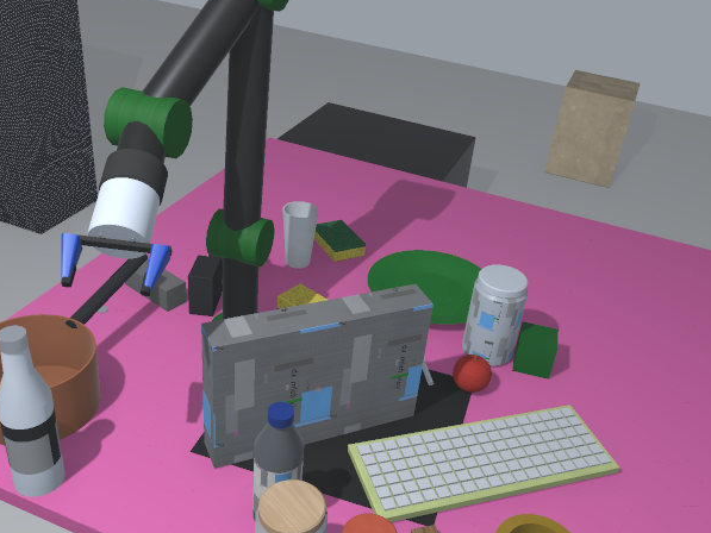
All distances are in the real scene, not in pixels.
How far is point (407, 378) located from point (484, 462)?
153 millimetres

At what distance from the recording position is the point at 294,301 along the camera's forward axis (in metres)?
1.279

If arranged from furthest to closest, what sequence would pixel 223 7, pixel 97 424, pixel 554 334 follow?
pixel 554 334 > pixel 97 424 > pixel 223 7

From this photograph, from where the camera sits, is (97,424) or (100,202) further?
(97,424)

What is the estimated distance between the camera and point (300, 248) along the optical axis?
55.12 inches

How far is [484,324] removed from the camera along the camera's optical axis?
1187 mm

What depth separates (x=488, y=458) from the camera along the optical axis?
1034mm

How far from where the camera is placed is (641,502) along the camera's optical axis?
1012mm

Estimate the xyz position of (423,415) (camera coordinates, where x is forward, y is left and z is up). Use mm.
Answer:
(1116, -101, -222)

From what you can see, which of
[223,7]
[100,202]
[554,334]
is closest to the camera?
[100,202]

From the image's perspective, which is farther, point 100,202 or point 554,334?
point 554,334

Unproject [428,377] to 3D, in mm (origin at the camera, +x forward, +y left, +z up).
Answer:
(1178, -114, -174)

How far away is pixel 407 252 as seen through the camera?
1469 mm

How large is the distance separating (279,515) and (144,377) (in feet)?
1.376

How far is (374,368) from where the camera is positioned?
102.3cm

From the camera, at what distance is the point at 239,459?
1.008 meters

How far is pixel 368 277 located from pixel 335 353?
1.359 ft

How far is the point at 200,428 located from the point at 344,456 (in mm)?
206

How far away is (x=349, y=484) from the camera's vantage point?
3.259ft

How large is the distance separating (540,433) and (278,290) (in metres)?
0.529

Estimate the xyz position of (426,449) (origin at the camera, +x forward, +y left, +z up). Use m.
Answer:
(1.041, -0.099, -0.253)

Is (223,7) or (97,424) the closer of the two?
(223,7)

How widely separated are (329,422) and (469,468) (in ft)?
0.658
